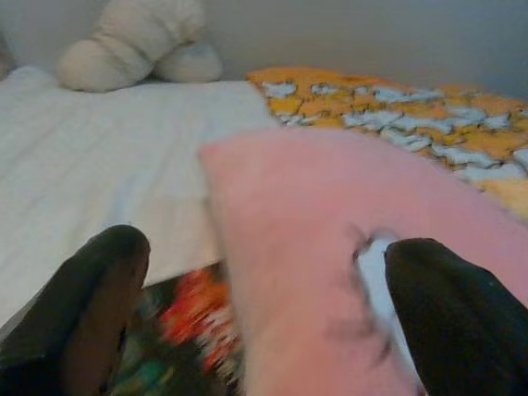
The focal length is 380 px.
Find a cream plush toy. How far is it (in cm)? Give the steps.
Position in the image: (135, 42)
Endpoints: (66, 50), (201, 37)
Size in the image = sqrt((201 - 66)^2 + (50 - 37)^2) = 136 px
True size ≈ 37.6 cm
Distance = focal length * true size / size in the image = 380 * 37.6 / 136 = 105.1 cm
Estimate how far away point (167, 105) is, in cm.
90.0
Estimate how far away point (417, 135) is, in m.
0.781
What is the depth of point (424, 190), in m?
0.284
